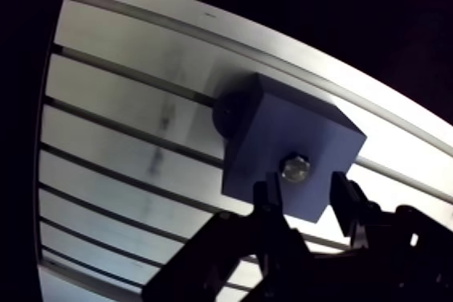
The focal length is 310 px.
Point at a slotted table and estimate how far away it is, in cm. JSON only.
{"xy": [113, 104], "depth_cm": 24.6}
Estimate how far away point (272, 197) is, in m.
0.147
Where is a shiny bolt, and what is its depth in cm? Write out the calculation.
Position in the image: (295, 167)
Opposite edges: (280, 163), (309, 172)
Size in the image = √((309 − 280)² + (172 − 163)²) = 30 px
Physical size ≈ 1.9 cm
Distance = focal length × physical size / size in the image = 310 × 1.9 / 30 = 19.6 cm
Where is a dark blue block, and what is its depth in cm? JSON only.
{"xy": [274, 136], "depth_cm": 19.0}
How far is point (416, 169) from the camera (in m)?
0.286
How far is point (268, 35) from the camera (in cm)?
22.9
